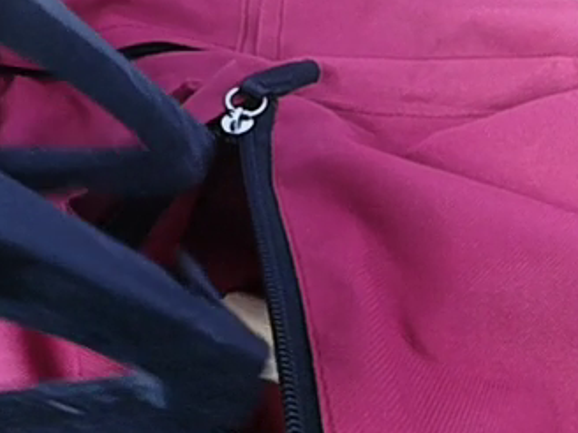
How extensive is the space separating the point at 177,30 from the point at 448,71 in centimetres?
12.2

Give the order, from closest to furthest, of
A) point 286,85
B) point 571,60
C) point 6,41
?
point 6,41 < point 286,85 < point 571,60

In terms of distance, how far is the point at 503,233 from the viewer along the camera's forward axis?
6.75 inches

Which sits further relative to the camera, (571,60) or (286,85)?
(571,60)

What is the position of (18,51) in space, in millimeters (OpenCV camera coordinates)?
(-61, -39, 123)

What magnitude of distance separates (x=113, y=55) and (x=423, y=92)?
0.468 ft

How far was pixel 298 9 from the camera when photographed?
0.886 ft

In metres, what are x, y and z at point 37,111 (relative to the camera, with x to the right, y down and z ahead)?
(-0.106, -0.046, 0.237)

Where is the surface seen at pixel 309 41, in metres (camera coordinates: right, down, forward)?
(0.009, -0.079, 0.263)

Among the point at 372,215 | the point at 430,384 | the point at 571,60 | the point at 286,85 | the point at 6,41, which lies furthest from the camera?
the point at 571,60

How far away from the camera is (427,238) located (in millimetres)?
169

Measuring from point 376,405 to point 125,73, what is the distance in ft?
0.324

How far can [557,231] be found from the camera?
0.173m

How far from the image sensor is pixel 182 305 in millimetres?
65

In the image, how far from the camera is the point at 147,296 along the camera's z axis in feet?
0.199

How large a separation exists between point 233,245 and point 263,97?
4.8 cm

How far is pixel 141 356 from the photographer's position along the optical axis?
0.063m

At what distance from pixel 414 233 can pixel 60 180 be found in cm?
9.8

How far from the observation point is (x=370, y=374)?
0.469ft

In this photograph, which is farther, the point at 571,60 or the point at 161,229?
the point at 571,60

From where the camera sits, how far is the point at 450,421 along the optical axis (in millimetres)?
142

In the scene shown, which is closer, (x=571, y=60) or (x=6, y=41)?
(x=6, y=41)

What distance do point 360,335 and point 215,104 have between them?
0.275 feet
